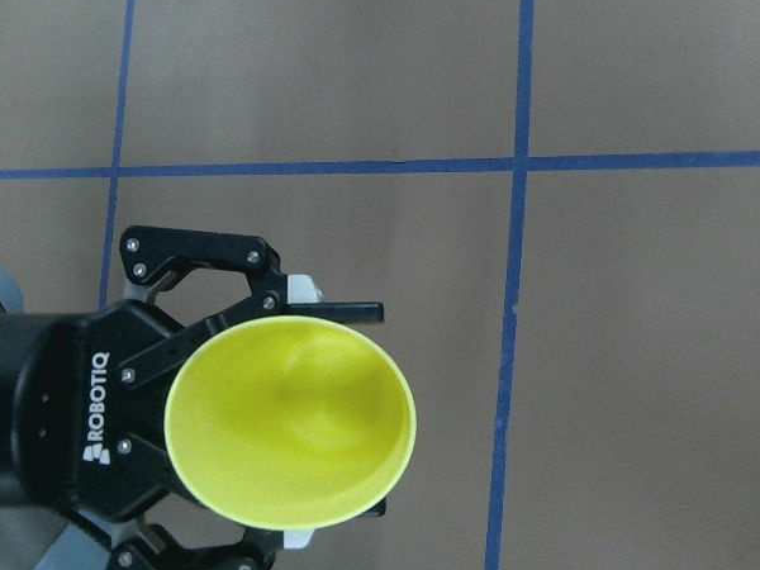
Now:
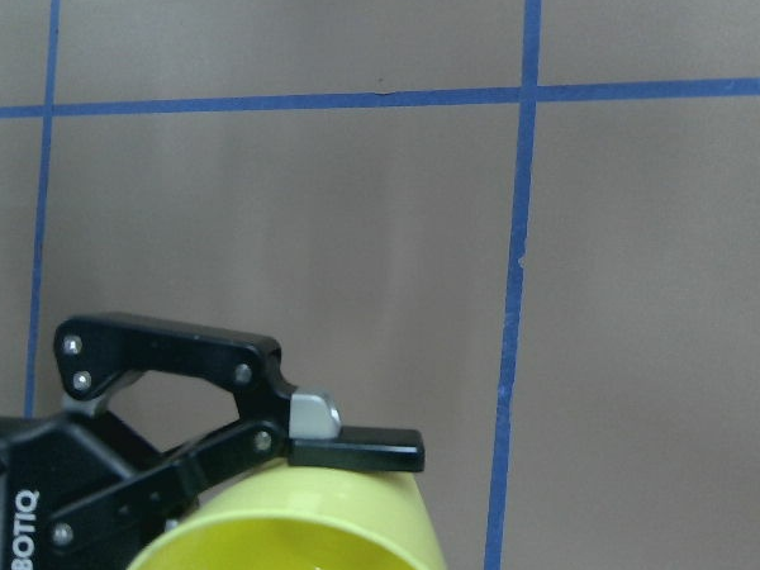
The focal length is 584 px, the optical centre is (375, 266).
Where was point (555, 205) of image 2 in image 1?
[543, 260]
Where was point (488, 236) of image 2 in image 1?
[486, 285]
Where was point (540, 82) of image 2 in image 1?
[530, 154]
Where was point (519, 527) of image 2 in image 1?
[514, 545]
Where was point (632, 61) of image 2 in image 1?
[609, 136]
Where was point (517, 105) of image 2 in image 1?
[510, 173]
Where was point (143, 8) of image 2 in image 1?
[196, 86]
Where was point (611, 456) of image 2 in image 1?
[594, 482]
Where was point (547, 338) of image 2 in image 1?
[538, 376]
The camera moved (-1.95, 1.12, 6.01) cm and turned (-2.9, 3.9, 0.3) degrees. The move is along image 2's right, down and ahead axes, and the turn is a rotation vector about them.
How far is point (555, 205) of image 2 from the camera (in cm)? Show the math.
Same point in image 1: (543, 260)
Lens distortion: small
Without the rotation = (543, 260) rotated by (2.9, -3.9, -0.3) degrees = (501, 230)
Shift in x = 501 − 555 = -54 px
Pixels from centre = 501 − 375 = 126 px
Depth = (focal length × move right − pixels from centre × move ahead) / shift = (584 × (-1.95) − 126 × 6.01) / (-54) = (-1138.8 − 757.26) / (-54) = -1896.06 / (-54) = 35.1 cm
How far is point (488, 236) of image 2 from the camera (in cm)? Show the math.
Same point in image 1: (486, 285)
Lens distortion: small
Without the rotation = (486, 285) rotated by (2.9, -3.9, -0.3) degrees = (445, 255)
Shift in x = 445 − 488 = -43 px
Pixels from centre = 445 − 375 = 70 px
Depth = (focal length × move right − pixels from centre × move ahead) / shift = (584 × (-1.95) − 70 × 6.01) / (-43) = (-1138.8 − 420.7) / (-43) = -1559.5 / (-43) = 36.3 cm
